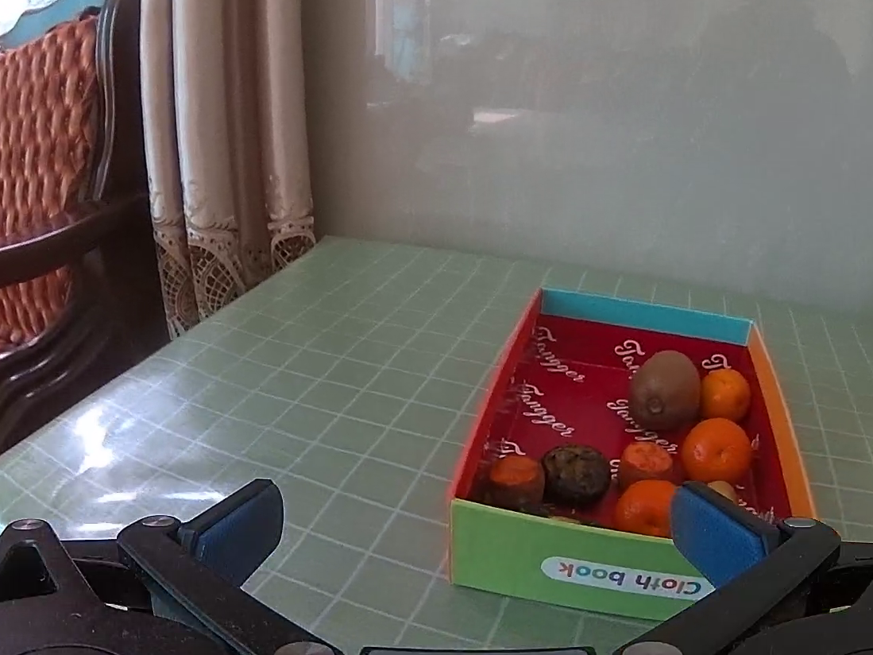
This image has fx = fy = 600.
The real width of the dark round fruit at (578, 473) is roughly 0.034 meters.
